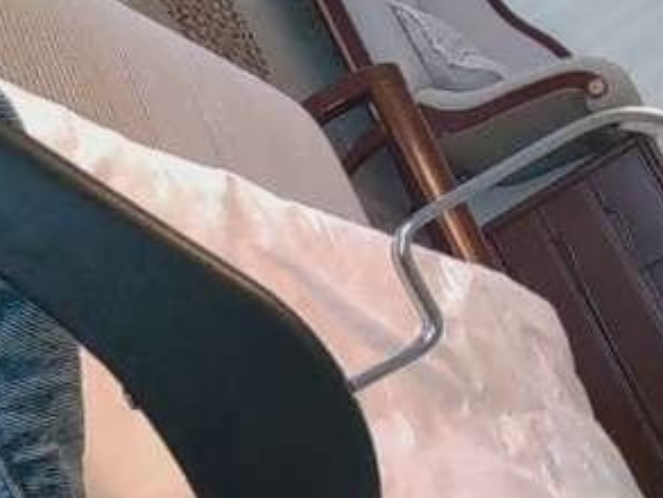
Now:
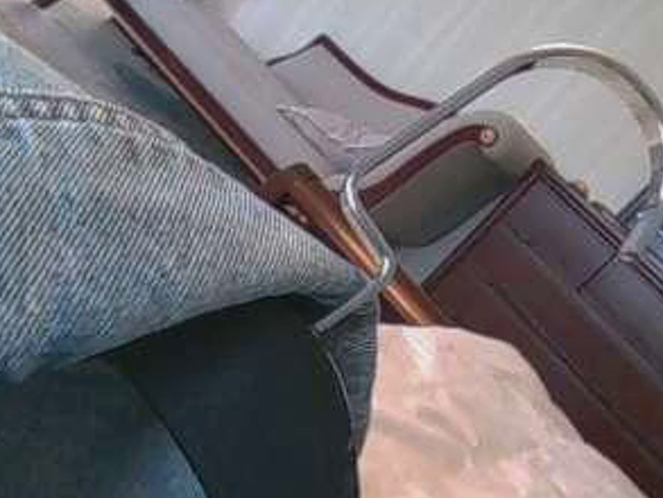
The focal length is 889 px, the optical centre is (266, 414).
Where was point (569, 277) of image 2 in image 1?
[637, 254]
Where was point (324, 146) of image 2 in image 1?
[427, 55]
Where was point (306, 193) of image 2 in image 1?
[389, 95]
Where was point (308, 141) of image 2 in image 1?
[412, 45]
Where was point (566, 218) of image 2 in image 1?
[653, 194]
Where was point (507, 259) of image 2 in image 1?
[580, 220]
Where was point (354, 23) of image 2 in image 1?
out of view
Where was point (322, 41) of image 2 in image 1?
out of view
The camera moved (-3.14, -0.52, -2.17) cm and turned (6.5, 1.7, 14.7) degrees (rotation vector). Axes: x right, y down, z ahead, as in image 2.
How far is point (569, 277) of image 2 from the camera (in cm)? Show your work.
Same point in image 1: (637, 254)
Lens distortion: small
Without the rotation = (637, 254) rotated by (-6.5, -1.7, -14.7) degrees = (562, 274)
Parallax in x = 562 − 569 = -7 px, too small to triangulate
Depth by eye ≈ 281.0 cm
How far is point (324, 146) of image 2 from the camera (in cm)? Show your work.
Same point in image 1: (427, 55)
Lens distortion: small
Without the rotation = (427, 55) rotated by (-6.5, -1.7, -14.7) degrees = (315, 144)
Parallax in x = 315 − 324 = -9 px, too small to triangulate
Depth by eye ≈ 294.0 cm
